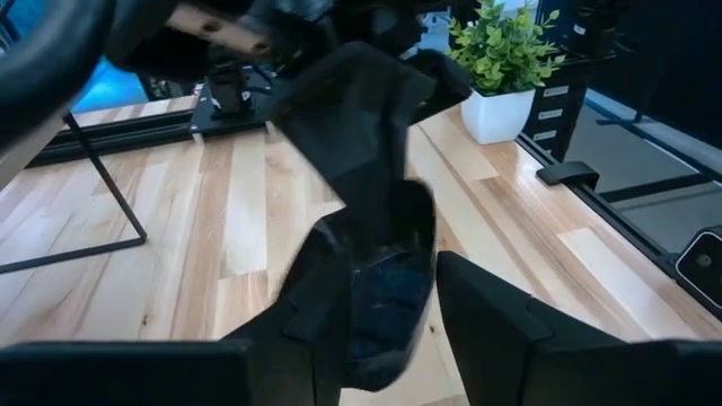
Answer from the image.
The spot at (93, 237) is how far from the spot at (322, 335) (millimeters)?
432

From this vantage point, how far off is the spot at (317, 192) (millimeters)?
418

Give the depth of the spot at (316, 371) relative to the camera. Measure in millimeters.
62

Let me know the depth of the spot at (219, 294). Measure in millimeters.
316

